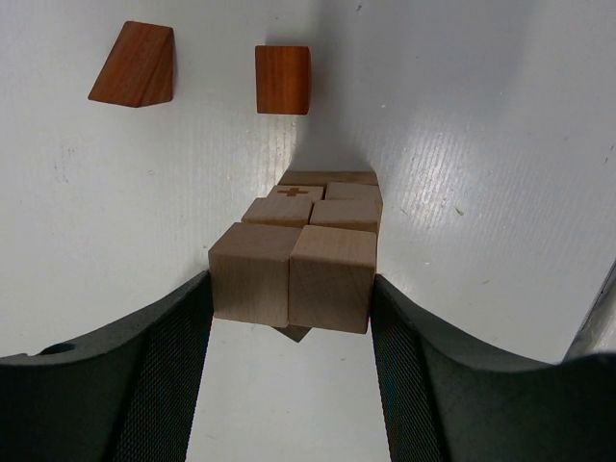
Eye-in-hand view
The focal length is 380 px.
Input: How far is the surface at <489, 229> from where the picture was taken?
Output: Its depth is about 249 millimetres.
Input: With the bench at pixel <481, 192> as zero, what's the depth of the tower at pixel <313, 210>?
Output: Estimated -63 millimetres.
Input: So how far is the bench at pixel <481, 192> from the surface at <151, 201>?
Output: It's about 225 millimetres.
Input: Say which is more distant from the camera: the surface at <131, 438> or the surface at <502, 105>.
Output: Probably the surface at <502, 105>.
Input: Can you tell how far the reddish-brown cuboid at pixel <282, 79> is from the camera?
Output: The reddish-brown cuboid at pixel <282, 79> sits about 209 millimetres away.
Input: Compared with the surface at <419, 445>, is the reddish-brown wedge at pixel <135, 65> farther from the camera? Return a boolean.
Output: True
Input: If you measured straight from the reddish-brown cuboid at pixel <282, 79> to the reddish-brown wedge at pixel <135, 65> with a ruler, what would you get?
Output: I get 84 millimetres.
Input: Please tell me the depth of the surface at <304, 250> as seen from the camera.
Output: Its depth is about 138 millimetres.
